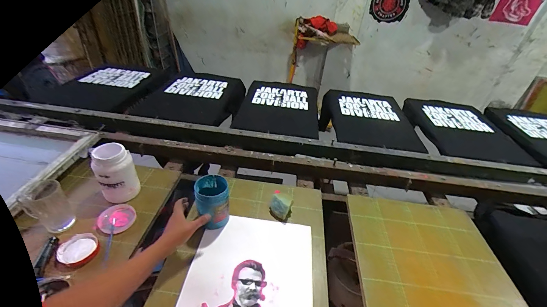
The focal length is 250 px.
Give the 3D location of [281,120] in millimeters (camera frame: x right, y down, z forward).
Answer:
(45, -182, 1394)

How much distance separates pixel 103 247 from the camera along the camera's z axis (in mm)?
630

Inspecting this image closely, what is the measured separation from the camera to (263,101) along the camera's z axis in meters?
1.398

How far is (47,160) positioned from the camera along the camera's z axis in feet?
2.633

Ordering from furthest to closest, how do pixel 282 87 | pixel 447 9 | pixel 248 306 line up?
pixel 447 9
pixel 282 87
pixel 248 306

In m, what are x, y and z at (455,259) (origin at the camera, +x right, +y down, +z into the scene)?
(0.497, 0.290, 0.695)

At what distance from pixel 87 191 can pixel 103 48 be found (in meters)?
2.084

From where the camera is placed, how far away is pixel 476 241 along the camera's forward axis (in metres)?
0.745

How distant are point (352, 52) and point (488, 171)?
193.7 cm

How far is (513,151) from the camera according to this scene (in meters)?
1.196

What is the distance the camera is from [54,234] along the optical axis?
25.43 inches

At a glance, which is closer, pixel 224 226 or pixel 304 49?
pixel 224 226

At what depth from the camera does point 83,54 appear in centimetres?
229.0

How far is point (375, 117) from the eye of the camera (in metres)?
1.346

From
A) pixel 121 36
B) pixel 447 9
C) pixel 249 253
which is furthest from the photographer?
pixel 121 36

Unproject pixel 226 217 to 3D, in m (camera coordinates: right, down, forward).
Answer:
(-0.133, 0.183, 0.719)

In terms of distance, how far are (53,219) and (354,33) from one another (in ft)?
8.722

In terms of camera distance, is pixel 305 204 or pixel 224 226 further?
pixel 305 204

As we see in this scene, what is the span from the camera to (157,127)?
104.2cm

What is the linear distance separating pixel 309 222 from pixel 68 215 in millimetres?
663

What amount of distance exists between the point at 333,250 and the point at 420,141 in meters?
0.813

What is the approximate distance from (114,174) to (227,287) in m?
0.418

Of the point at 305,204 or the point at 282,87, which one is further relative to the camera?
the point at 282,87
